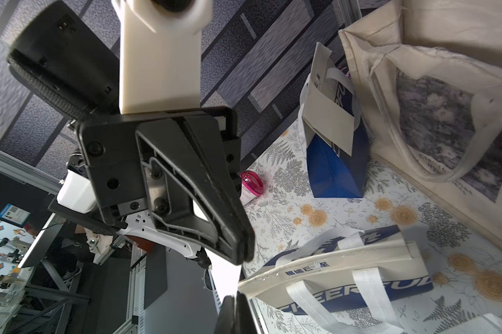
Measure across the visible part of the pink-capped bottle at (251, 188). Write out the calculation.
True size ≈ 9.5 cm
Edge pixels: (251, 200), (252, 171)
Size in the image = √((252 - 251)² + (200 - 171)²) = 29 px
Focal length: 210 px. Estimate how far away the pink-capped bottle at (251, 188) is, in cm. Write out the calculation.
Depth = focal length · true size / size in the image = 210 · 9.5 / 29 = 68.8 cm
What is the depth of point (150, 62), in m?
0.113
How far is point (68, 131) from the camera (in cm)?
60.2
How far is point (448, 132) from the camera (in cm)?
30.8
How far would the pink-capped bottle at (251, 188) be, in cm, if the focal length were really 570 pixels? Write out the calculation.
Depth = focal length · true size / size in the image = 570 · 9.5 / 29 = 186.7 cm
